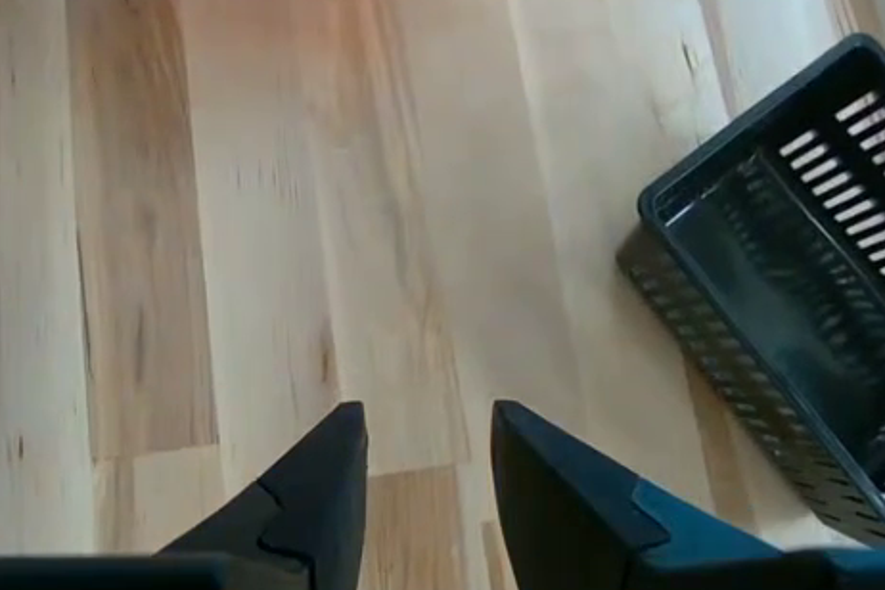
Would cropping away the left half of this picture keep the part of the black basket seen at [795, 255] in view?
yes
Suppose the planner mirrors the frame horizontally. Which side, left or right, holds the black basket seen at [795, 255]?
left
